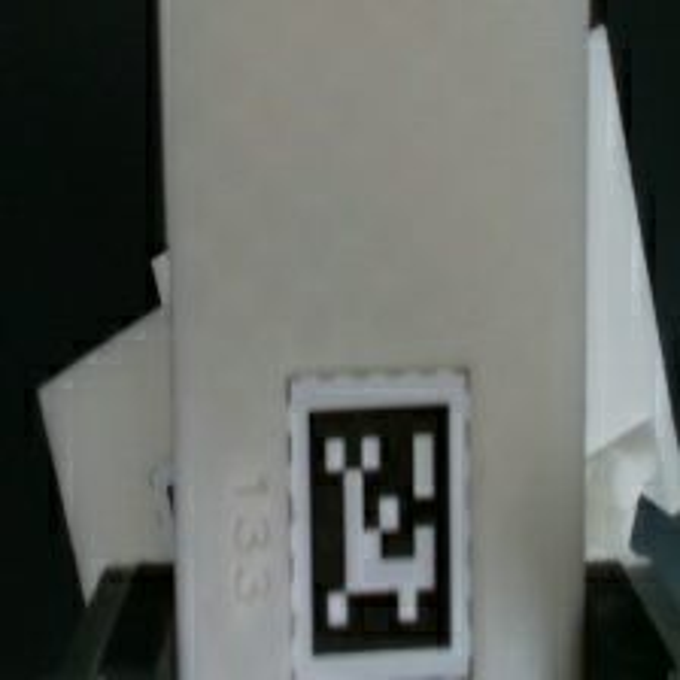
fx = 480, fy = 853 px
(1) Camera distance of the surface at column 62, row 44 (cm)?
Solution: 21.3
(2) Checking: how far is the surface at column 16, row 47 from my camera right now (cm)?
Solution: 21.2
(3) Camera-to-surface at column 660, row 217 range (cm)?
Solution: 23.2
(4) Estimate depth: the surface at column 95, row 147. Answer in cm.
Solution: 21.9
